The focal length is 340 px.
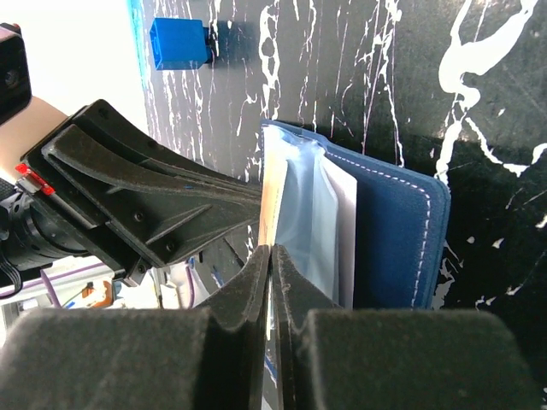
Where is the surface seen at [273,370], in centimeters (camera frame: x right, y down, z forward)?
(0.0, 14.6, 30.0)

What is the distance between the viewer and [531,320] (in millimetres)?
95

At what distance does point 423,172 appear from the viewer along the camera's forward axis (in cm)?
11.8

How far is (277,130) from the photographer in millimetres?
182

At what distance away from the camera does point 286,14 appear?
6.80 inches

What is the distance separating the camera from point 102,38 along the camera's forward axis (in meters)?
0.637

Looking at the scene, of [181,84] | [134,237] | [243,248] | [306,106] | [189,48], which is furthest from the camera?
[181,84]

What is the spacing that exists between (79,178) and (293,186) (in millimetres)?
118

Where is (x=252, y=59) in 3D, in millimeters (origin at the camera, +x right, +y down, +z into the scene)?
(-14, -97, 217)

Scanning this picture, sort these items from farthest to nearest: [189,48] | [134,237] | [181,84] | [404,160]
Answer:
[181,84]
[189,48]
[134,237]
[404,160]

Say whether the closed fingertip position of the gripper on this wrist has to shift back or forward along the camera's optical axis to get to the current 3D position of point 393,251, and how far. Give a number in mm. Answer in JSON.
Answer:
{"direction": "back", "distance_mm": 26}

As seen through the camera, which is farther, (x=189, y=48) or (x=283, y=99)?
(x=189, y=48)

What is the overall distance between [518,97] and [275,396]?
1.010 feet

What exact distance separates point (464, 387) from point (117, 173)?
7.27 inches

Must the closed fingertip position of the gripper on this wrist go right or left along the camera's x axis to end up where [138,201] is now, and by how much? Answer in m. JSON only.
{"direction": "left", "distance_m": 0.080}

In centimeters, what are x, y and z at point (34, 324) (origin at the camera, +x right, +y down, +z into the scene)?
(-2.4, 1.1, 3.3)

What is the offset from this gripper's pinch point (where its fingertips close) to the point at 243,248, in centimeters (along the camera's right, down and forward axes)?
(-2.7, 1.7, 15.7)

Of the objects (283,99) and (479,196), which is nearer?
(479,196)

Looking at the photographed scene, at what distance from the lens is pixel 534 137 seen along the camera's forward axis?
0.085 meters

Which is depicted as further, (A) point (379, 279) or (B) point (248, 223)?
(B) point (248, 223)

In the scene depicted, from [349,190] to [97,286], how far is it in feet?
4.951

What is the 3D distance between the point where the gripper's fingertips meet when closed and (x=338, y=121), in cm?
6.7

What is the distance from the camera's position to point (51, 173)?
0.568 ft

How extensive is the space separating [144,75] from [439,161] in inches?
24.63

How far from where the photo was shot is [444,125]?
0.351ft

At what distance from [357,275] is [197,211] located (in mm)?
101

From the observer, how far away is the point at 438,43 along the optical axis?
0.103m
